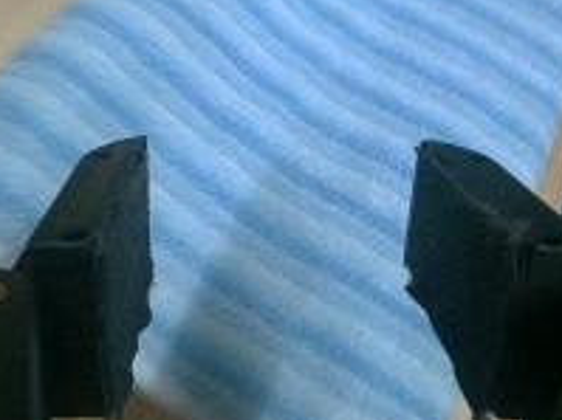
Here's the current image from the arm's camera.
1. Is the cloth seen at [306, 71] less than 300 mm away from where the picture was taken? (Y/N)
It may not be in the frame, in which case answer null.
Y
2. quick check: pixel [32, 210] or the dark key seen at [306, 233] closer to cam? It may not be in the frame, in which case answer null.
null
